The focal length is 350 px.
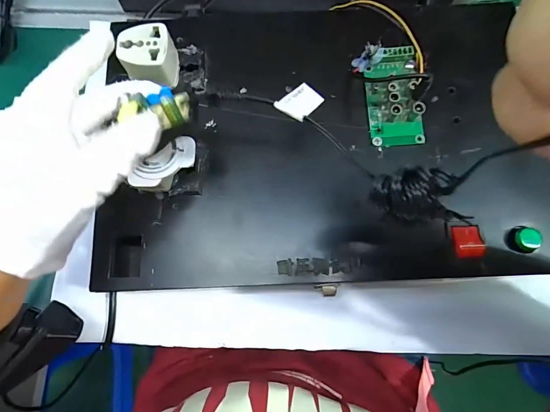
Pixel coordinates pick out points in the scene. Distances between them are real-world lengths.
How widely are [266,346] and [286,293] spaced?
4.7 cm

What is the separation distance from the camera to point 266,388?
27.1 centimetres

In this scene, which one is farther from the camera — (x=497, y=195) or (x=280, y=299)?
(x=280, y=299)

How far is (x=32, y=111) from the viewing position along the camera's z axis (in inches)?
7.14

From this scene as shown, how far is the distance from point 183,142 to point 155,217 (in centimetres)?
6.5

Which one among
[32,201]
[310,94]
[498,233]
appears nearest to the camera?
[32,201]

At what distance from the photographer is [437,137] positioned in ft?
0.913

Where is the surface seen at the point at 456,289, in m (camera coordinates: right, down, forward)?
(0.152, 0.070, 0.297)

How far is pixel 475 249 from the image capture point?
0.247 m

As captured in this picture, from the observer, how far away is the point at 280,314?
0.304 m

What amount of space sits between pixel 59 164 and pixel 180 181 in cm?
9.2

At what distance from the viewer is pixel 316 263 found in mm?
253

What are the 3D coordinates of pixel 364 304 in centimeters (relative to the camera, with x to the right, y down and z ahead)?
(7.7, 8.5, 30.6)

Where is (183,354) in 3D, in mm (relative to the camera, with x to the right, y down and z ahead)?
(-117, 191, 447)

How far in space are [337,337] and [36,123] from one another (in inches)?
10.28

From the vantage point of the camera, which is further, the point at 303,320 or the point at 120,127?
the point at 303,320

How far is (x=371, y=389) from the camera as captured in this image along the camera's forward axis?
0.374 m

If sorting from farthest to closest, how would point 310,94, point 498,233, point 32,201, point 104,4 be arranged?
point 104,4 → point 498,233 → point 310,94 → point 32,201

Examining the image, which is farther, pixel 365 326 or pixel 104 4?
pixel 104 4

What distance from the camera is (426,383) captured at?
1.437 ft

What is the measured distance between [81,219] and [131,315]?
14.4 cm

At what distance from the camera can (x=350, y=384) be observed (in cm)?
36.2

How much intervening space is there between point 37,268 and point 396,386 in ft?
1.297
